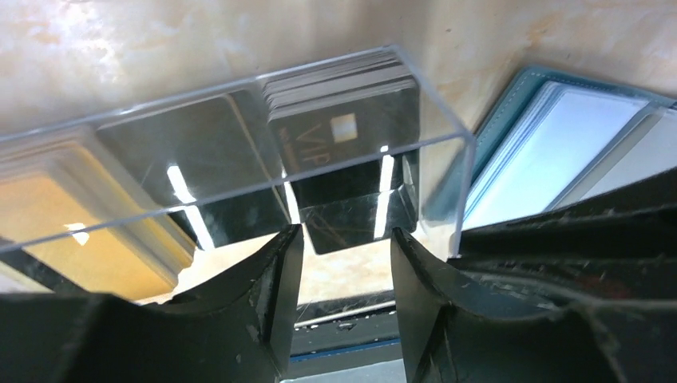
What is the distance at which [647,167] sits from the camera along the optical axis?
7.84 inches

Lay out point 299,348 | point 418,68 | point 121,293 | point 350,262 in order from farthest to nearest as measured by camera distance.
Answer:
point 299,348 > point 350,262 > point 121,293 > point 418,68

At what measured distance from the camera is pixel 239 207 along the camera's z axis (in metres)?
0.179

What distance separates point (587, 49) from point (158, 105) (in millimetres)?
187

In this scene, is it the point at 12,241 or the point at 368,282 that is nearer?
the point at 12,241

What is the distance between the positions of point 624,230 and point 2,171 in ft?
0.659

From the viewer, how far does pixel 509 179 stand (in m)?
0.191

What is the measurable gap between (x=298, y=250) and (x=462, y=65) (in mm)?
104

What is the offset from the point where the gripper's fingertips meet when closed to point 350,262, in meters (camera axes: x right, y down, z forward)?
(0.004, 0.031, 0.095)

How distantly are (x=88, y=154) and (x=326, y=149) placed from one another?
91 millimetres

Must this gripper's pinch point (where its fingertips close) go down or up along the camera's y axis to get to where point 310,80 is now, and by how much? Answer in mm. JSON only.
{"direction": "up", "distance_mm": 61}

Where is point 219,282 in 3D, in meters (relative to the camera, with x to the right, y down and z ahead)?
(-0.031, 0.022, 0.085)

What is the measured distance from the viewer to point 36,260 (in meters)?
0.145

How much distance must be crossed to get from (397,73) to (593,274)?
8.8 cm

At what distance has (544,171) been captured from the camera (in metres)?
0.192

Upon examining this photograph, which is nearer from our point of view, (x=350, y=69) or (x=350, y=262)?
(x=350, y=69)

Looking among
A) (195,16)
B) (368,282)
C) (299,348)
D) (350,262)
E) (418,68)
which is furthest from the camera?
(299,348)

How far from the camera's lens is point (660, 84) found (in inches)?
6.95

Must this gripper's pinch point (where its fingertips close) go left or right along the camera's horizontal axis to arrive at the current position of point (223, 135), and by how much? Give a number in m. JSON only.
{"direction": "left", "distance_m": 0.050}

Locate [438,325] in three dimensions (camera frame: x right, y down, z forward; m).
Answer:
(0.019, 0.027, 0.070)

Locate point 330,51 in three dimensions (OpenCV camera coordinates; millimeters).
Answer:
(-5, -54, 133)

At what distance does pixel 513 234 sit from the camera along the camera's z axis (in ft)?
0.391

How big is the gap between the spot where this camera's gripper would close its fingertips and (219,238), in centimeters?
8.4

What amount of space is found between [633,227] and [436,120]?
2.57 inches

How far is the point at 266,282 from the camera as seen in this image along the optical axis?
87 mm

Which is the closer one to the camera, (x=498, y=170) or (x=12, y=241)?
(x=12, y=241)

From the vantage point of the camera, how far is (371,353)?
0.366m
